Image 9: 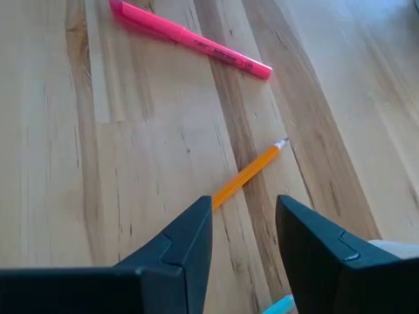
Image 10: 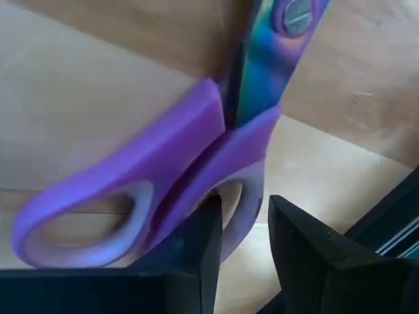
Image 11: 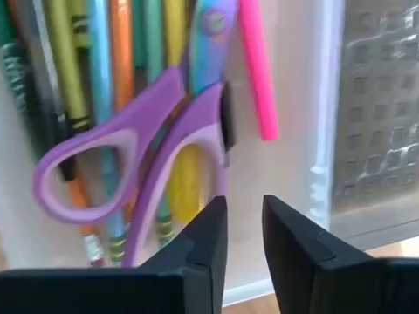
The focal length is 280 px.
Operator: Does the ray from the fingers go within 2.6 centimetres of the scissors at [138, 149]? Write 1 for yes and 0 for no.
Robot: 0
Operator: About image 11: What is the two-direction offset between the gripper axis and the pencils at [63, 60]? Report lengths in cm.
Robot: The horizontal and vertical correction to target the pencils at [63, 60] is 6.8 centimetres left and 5.3 centimetres up.
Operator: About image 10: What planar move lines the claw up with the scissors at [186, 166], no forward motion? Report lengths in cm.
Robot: The sideways and vertical offset from the gripper's axis to the scissors at [186, 166] is 1.9 centimetres left and 2.4 centimetres up.
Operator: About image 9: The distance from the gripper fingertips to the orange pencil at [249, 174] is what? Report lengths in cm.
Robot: Measured at the fingertips, my distance to the orange pencil at [249, 174] is 8.1 centimetres.
